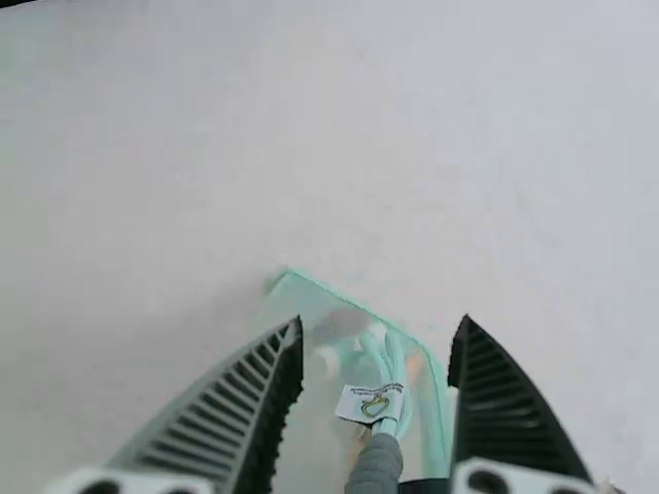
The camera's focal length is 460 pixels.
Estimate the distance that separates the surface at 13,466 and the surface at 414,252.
Approx. 0.318m.
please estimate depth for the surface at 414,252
Approx. 0.367m.
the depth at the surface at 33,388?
Approx. 0.323m.
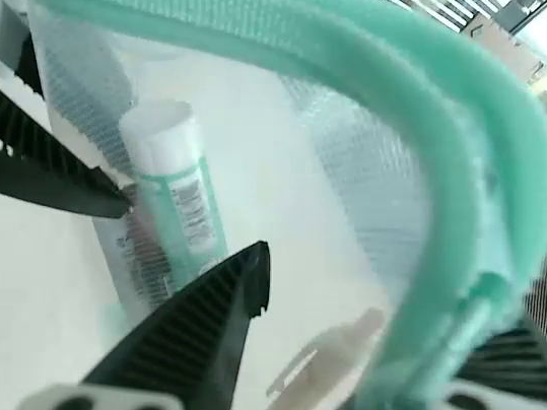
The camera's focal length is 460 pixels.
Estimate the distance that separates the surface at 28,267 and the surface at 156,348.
Approx. 0.264m.
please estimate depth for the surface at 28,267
Approx. 0.314m.
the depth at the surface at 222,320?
Approx. 0.103m.
